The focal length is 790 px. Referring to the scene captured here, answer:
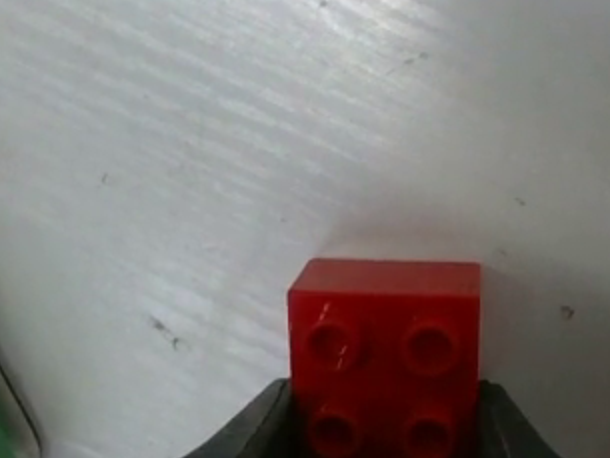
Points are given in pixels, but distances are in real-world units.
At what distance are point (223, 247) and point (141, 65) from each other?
0.115ft

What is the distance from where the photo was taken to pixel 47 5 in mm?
148

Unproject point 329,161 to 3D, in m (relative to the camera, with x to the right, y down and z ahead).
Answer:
(0.005, -0.012, 0.143)

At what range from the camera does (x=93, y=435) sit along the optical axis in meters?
0.168

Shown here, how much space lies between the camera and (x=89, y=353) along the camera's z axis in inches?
6.44

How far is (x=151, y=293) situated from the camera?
15.7 centimetres

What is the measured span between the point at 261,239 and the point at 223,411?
1.48 inches

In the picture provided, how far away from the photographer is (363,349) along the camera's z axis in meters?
0.129

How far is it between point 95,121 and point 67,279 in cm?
3.2

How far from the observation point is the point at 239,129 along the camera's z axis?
14.5 cm

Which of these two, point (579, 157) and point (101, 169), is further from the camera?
point (101, 169)

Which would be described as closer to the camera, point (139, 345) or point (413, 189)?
point (413, 189)

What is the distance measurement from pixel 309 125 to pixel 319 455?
0.190 feet

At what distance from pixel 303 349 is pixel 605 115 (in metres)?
0.065

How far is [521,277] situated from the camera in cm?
14.0

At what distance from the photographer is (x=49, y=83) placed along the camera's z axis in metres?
0.151

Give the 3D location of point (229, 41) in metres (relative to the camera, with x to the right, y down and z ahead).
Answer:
(-0.013, -0.032, 0.142)

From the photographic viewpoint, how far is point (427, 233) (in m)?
0.142

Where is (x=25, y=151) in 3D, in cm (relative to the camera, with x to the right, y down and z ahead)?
(-5.1, -1.4, 15.5)

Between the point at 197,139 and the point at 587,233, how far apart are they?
7.2cm
